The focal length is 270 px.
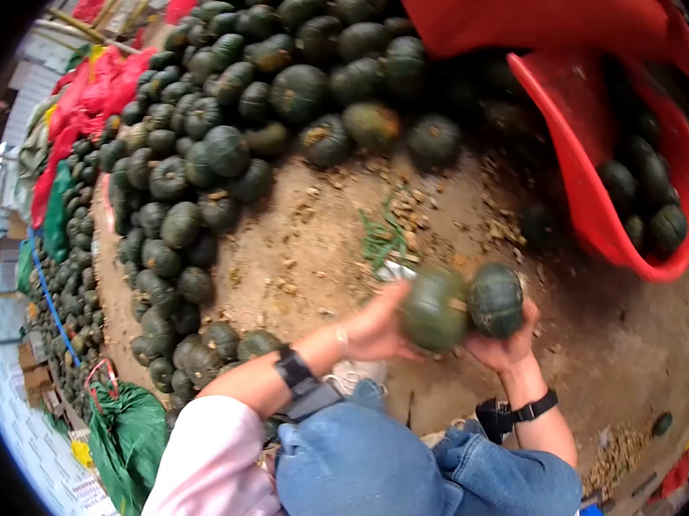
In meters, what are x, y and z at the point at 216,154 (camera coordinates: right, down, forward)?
(-0.247, -0.194, 0.435)

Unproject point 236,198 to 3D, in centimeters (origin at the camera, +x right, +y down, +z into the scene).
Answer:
(-23.9, -12.9, 53.8)

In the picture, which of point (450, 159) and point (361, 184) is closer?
point (450, 159)

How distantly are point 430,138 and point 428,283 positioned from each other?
0.933ft

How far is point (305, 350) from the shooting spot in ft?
1.015

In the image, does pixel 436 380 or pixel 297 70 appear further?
pixel 436 380

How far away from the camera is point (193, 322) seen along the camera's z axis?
24.21 inches

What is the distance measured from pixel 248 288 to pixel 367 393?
36.0cm

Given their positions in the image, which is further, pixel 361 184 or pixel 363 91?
pixel 361 184

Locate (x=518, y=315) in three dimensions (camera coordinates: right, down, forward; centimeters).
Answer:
(17.0, 5.9, 21.6)

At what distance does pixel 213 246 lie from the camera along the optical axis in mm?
599

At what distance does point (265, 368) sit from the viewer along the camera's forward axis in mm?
291

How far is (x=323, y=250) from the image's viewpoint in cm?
55.1

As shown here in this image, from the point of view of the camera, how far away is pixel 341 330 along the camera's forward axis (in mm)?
316

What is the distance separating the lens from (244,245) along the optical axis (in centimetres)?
59.8

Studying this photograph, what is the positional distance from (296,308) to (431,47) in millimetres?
569

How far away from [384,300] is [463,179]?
324 millimetres

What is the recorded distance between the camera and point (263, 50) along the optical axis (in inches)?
16.01

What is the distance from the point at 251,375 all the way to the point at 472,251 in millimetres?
436

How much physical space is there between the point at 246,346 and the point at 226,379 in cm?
27.4

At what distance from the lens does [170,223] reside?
0.491 m
